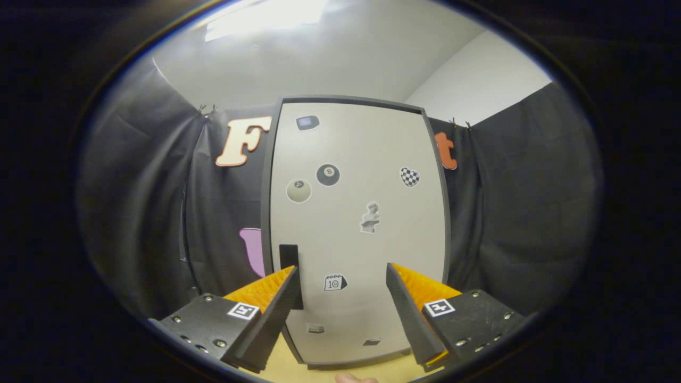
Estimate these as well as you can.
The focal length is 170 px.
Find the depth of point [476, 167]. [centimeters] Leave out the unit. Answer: 89.7
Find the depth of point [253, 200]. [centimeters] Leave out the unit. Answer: 67.7
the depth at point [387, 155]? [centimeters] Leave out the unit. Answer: 32.8
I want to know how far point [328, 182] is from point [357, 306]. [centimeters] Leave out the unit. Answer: 26.6
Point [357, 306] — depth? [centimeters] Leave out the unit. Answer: 26.3
